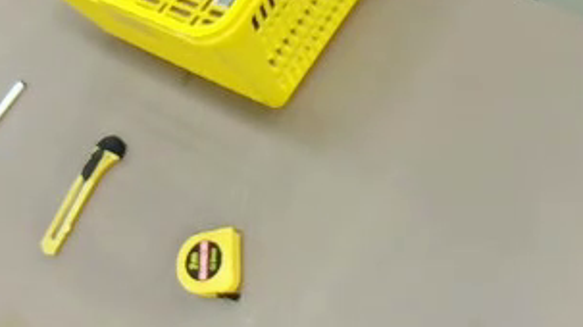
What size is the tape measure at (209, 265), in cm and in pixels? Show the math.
True size ~ 6.0 cm
Edges: (209, 231), (209, 297)
Size in the image = 297 - 231 = 66 px
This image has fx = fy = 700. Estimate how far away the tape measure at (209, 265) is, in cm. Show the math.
Depth = focal length * true size / size in the image = 700 * 6.0 / 66 = 63.6 cm
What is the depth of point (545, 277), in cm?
56.2
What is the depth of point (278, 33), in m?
0.594
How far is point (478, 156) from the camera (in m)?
0.621
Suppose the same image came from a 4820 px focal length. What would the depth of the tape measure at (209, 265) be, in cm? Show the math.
Depth = focal length * true size / size in the image = 4820 * 6.0 / 66 = 438.2 cm
